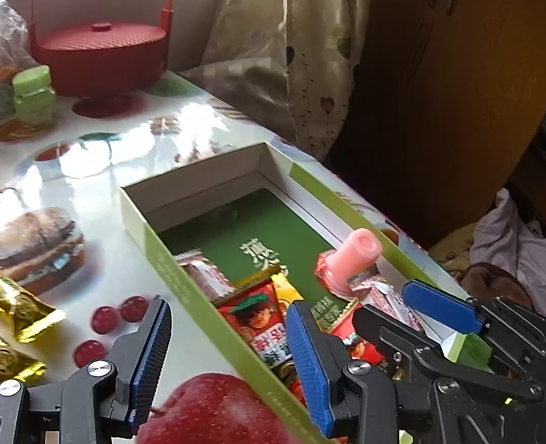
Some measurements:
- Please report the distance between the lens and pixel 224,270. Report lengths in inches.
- 8.6 inches
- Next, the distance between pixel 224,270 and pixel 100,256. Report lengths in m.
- 0.090 metres
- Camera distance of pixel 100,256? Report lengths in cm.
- 19.6 centimetres
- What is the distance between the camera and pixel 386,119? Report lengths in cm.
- 88.2 centimetres
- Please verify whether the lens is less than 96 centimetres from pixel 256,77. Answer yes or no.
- yes
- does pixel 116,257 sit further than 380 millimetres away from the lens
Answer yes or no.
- no
